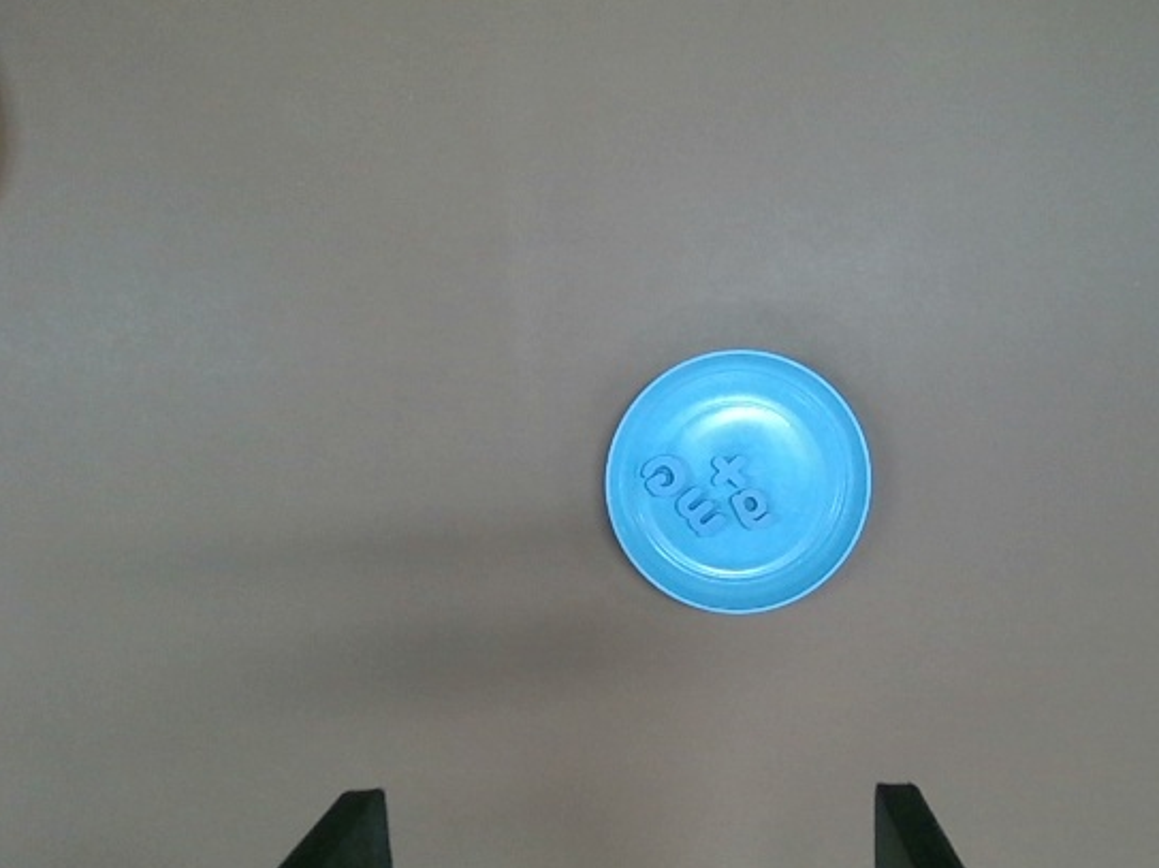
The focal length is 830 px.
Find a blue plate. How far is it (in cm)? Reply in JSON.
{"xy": [739, 459], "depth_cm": 62.9}
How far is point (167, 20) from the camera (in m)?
0.59
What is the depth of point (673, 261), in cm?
61.4
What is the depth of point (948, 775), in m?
0.67
